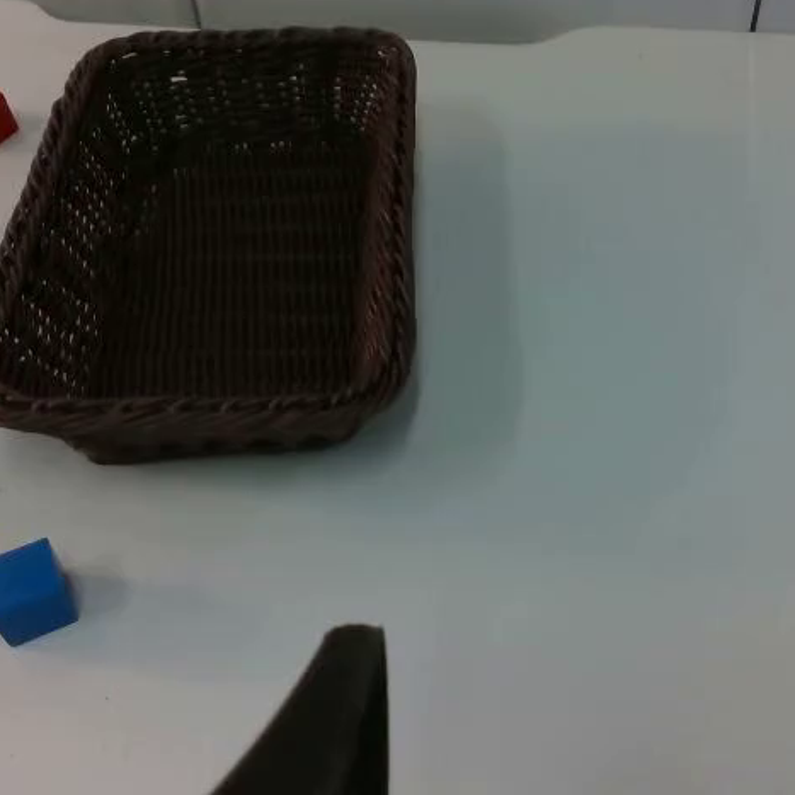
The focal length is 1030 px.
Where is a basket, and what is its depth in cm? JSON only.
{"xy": [200, 293], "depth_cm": 55.4}
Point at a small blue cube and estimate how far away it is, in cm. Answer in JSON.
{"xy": [26, 586], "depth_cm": 41.9}
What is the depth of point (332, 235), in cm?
57.8
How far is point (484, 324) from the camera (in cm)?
54.2
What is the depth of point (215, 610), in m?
0.44
